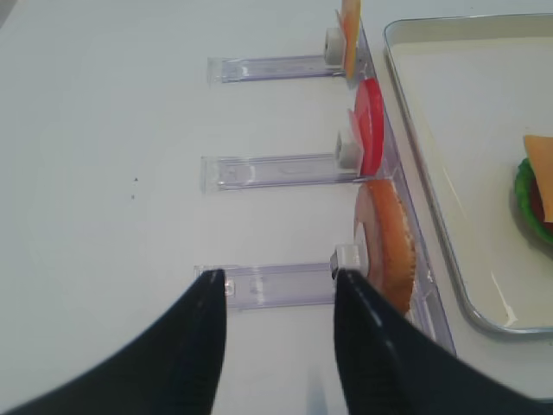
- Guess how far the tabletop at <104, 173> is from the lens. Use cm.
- 42.9 centimetres from the camera.
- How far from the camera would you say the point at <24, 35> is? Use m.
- 0.572 metres from the camera.
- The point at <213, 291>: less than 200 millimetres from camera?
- Yes.
